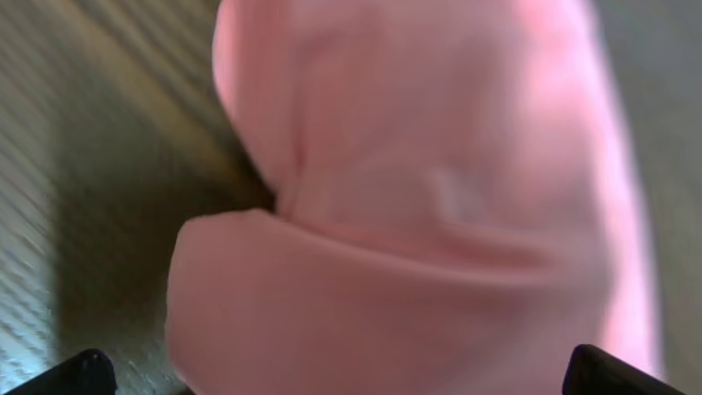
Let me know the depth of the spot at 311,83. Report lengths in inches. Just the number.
5.3
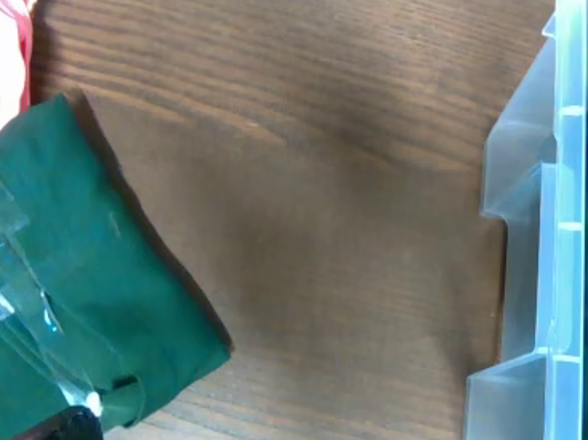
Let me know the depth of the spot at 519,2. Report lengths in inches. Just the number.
15.2
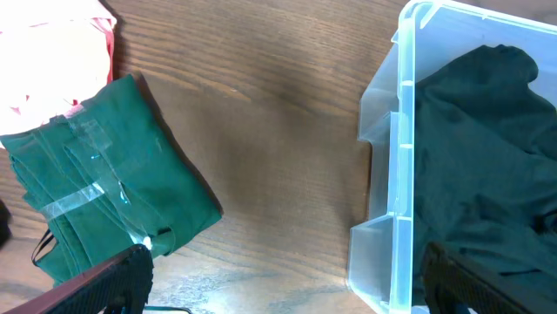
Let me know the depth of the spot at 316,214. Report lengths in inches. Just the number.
12.3
